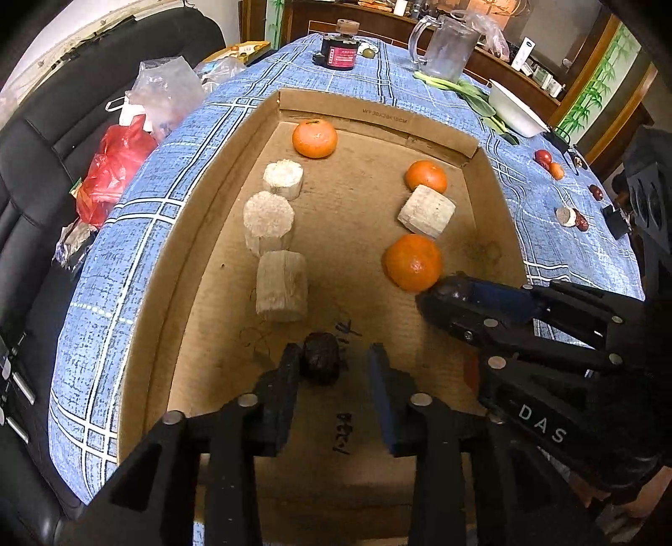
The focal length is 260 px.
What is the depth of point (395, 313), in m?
0.15
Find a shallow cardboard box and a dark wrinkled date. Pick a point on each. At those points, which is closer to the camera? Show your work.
Shallow cardboard box: at (378, 114), depth ~ 19.6 cm
Dark wrinkled date: at (321, 363), depth ~ 11.5 cm
Depths: 11.5 < 19.6
Closer: dark wrinkled date
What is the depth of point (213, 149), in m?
0.18
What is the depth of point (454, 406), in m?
0.13
